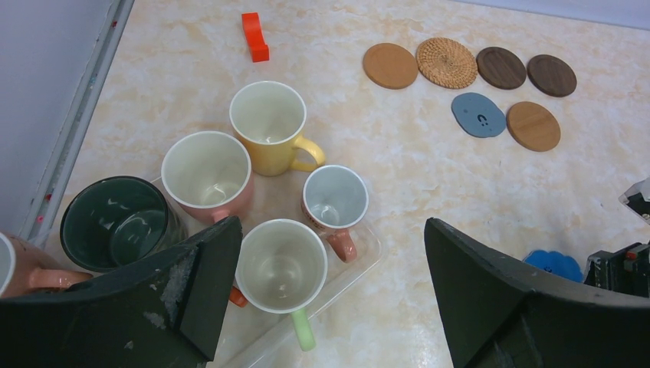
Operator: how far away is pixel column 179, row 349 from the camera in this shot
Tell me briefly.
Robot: The depth of pixel column 179, row 349 is 9.1cm.
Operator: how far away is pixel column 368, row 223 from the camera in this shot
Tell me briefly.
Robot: The depth of pixel column 368, row 223 is 42.5cm.
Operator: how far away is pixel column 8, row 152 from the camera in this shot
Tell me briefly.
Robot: The depth of pixel column 8, row 152 is 39.2cm.
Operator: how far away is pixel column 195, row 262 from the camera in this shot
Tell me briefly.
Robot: The depth of pixel column 195, row 262 is 9.9cm.
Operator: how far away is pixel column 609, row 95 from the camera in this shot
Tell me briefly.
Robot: The depth of pixel column 609, row 95 is 58.2cm.
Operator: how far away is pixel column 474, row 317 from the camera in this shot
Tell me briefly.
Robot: The depth of pixel column 474, row 317 is 9.6cm.
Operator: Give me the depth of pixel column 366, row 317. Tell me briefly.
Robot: The z-distance from the camera to pixel column 366, row 317 is 37.9cm.
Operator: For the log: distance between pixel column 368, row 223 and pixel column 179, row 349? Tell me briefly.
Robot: The actual distance between pixel column 368, row 223 and pixel column 179, row 349 is close to 34.6cm.
